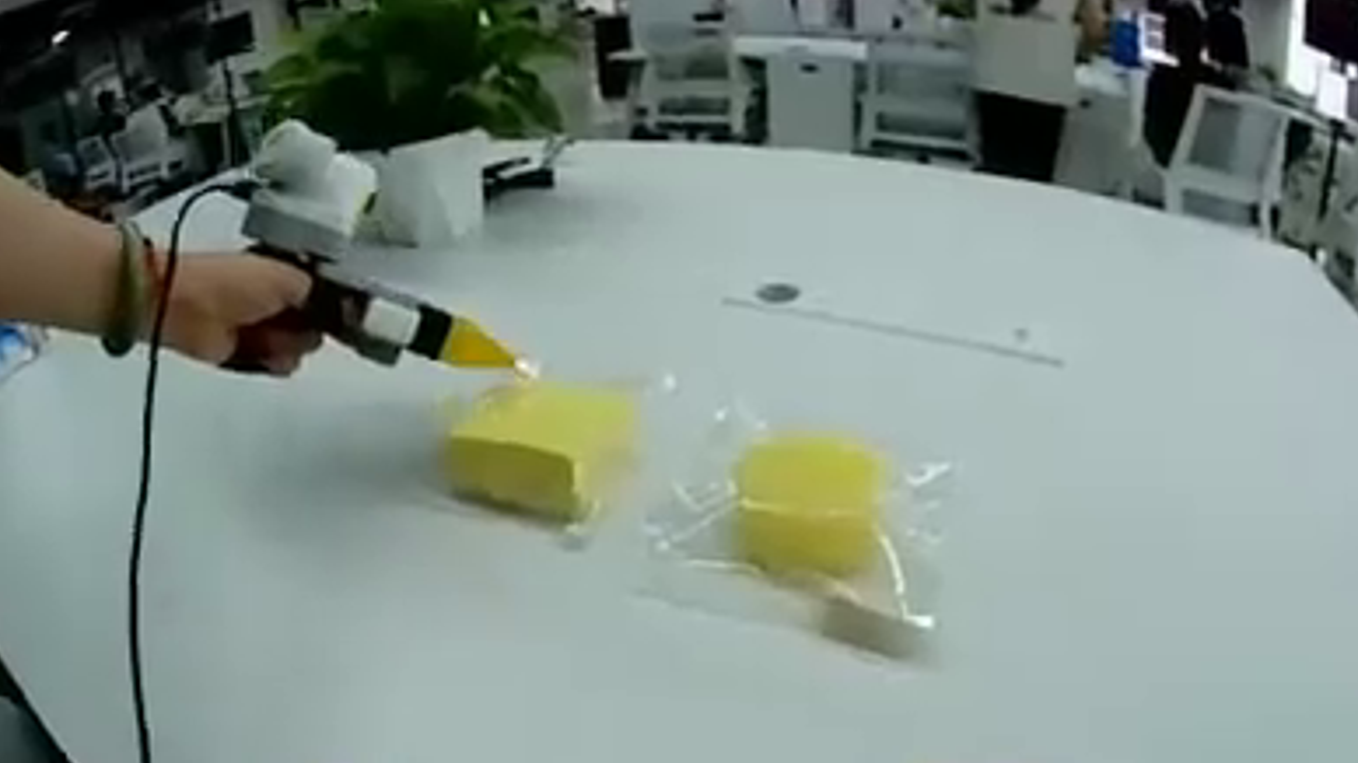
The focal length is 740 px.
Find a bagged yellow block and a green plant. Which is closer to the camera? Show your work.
Bagged yellow block: at (537, 446), depth ≈ 39.6 cm
Green plant: at (421, 68), depth ≈ 70.4 cm
Depths: 39.6 < 70.4
Closer: bagged yellow block
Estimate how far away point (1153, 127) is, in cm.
209.4
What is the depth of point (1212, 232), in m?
0.793
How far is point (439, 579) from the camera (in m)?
0.376
